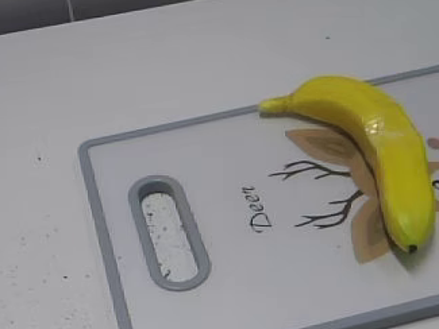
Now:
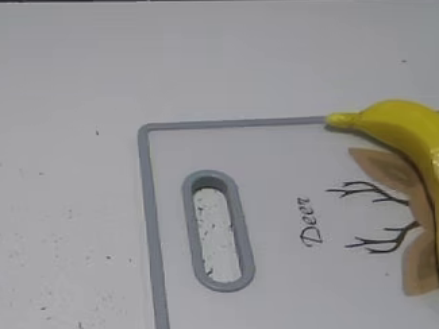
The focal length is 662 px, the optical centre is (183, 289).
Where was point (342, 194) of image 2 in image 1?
[284, 177]
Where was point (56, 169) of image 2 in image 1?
[2, 200]
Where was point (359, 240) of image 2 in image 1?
[307, 218]
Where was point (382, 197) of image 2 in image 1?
[324, 173]
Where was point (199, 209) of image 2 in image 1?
[148, 215]
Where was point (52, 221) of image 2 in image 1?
[5, 252]
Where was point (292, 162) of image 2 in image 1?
[232, 154]
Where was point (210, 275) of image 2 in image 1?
[167, 277]
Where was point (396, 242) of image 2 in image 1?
[343, 213]
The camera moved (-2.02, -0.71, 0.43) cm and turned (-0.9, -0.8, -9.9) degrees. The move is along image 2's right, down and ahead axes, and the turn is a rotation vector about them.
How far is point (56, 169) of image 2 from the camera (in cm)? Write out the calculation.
Match in image 1: (2, 200)
Lens distortion: small
Without the rotation = (2, 200) rotated by (0.9, 0.8, 9.9) degrees = (30, 161)
Parallax in x = 30 - 56 = -26 px
Pixels from centre = 30 - 183 = -153 px
Depth = (focal length * move right - pixels from centre * move ahead) / parallax = (662 * (-2.02) - (-153) * 0.43) / (-26) = (-1337.24 - (-65.79)) / (-26) = -1271.45 / (-26) = 48.9 cm
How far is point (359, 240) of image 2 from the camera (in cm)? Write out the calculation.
Match in image 1: (307, 218)
Lens distortion: small
Without the rotation = (307, 218) rotated by (0.9, 0.8, 9.9) degrees = (328, 231)
Parallax in x = 328 - 359 = -31 px
Pixels from centre = 328 - 183 = 145 px
Depth = (focal length * move right - pixels from centre * move ahead) / parallax = (662 * (-2.02) - 145 * 0.43) / (-31) = (-1337.24 - 62.35) / (-31) = -1399.59 / (-31) = 45.1 cm
